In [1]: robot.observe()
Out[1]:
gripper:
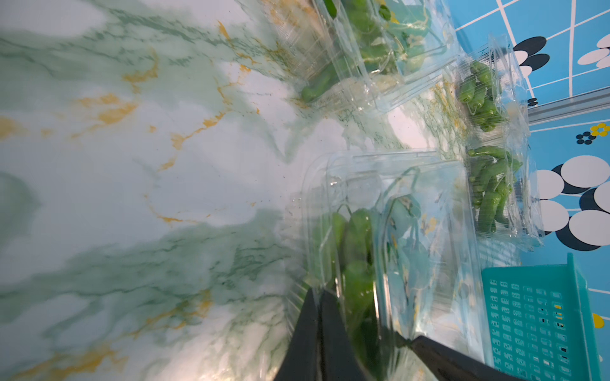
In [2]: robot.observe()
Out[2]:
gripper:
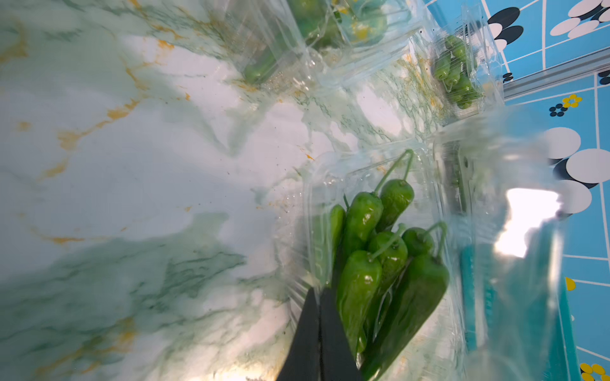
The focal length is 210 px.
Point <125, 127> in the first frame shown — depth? ~9.6 centimeters.
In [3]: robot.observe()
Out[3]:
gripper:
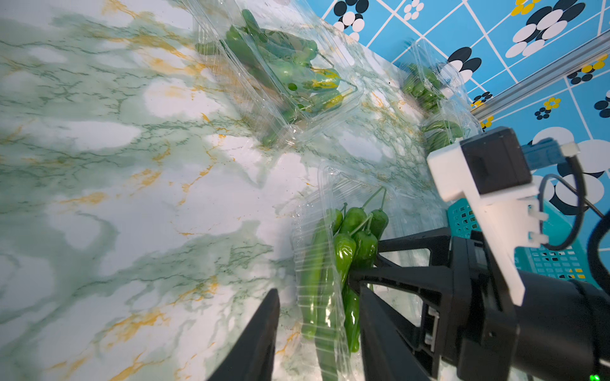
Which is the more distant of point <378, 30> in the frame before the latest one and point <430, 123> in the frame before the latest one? Point <430, 123> in the frame before the latest one.
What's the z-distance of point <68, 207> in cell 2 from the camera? ~8.2 centimeters.
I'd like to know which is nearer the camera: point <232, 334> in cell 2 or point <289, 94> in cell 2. Point <232, 334> in cell 2.
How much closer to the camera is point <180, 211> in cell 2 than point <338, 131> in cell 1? 7.6 centimeters.
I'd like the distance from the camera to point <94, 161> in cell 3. ~15.3 centimeters.
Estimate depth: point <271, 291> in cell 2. ~13.3 centimeters.
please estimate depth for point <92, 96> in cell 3 ~16.6 centimeters.
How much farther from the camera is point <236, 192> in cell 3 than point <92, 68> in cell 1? 11.1 centimeters.
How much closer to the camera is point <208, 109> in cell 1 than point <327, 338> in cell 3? 4.1 centimeters.
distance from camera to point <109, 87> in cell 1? ~9.4 centimeters.
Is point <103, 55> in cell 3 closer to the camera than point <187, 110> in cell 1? No.
